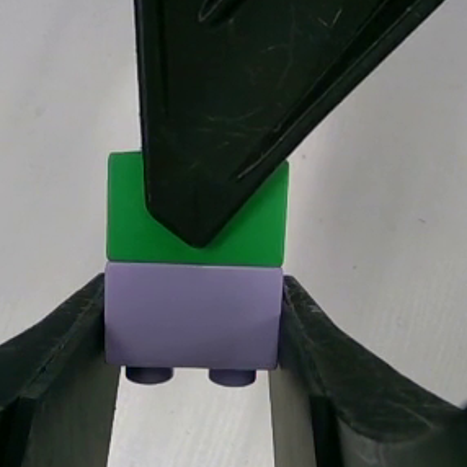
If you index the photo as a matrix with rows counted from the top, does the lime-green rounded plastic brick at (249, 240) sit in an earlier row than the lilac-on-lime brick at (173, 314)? yes
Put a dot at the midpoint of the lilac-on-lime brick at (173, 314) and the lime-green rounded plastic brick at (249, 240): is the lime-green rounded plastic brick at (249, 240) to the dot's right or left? right
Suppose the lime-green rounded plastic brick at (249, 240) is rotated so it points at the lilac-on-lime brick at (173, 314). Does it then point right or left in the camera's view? left
